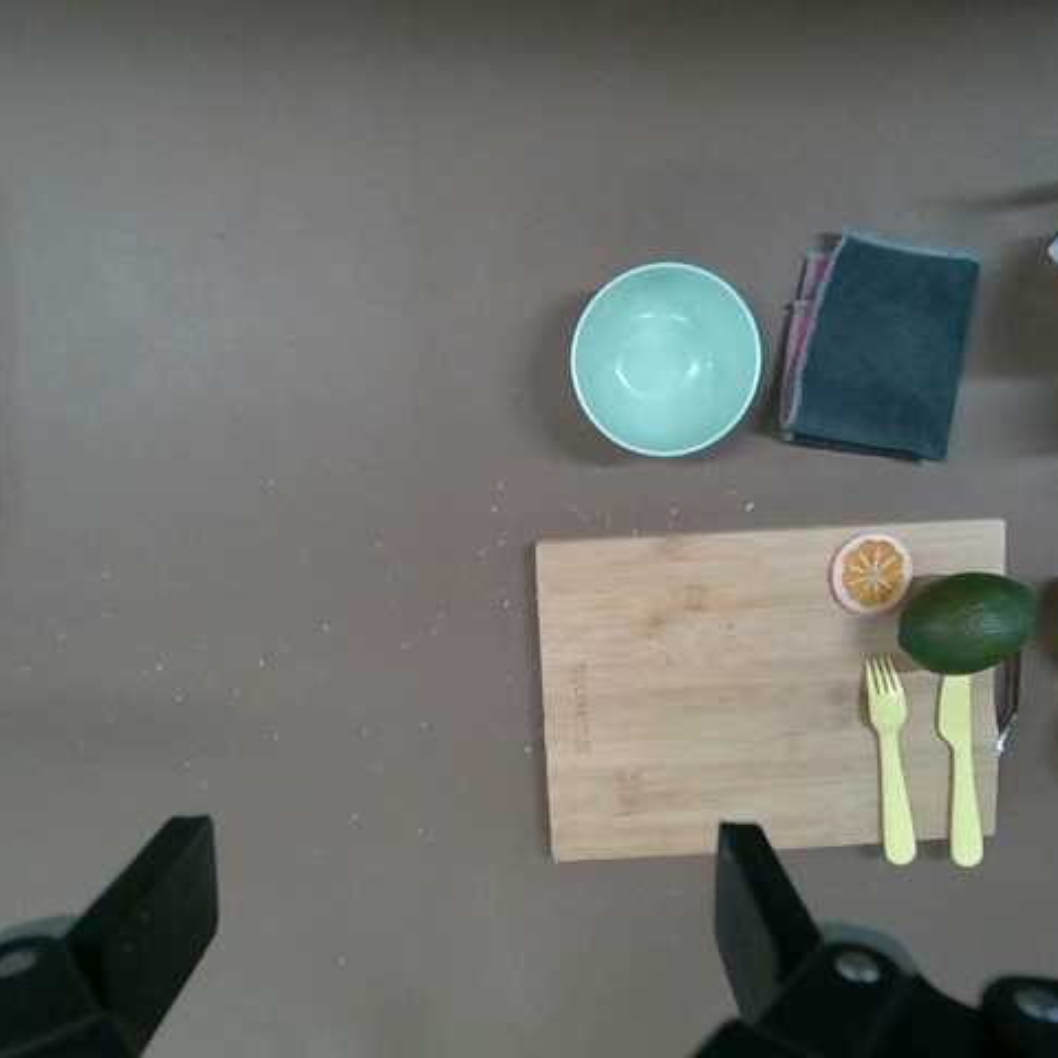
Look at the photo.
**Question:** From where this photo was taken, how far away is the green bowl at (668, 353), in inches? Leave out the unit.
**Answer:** 22

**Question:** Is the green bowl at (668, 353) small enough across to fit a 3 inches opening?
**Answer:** no

